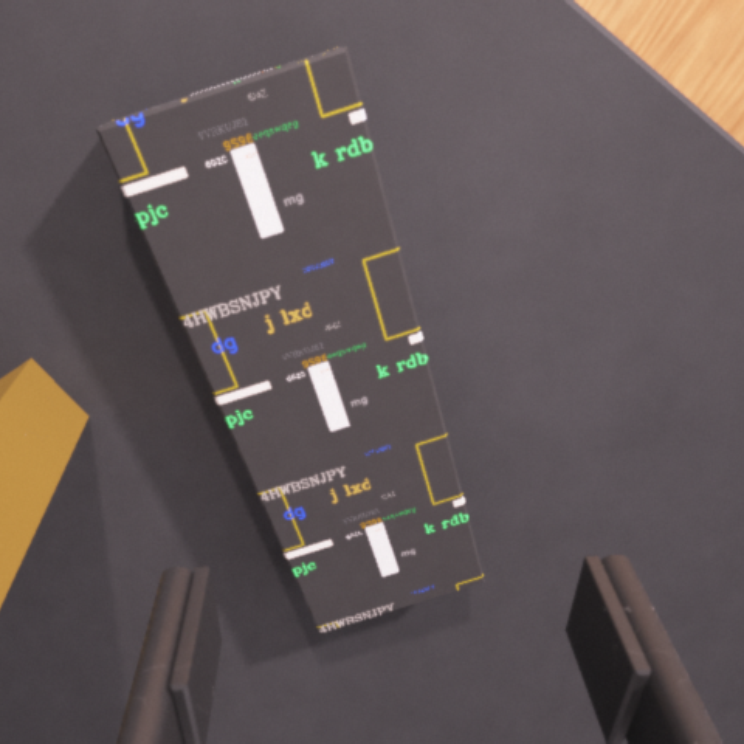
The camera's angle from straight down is 28 degrees.
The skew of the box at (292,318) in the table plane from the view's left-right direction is 75 degrees.
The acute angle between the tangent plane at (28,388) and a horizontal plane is 90 degrees.
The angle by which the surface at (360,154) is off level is 0 degrees.
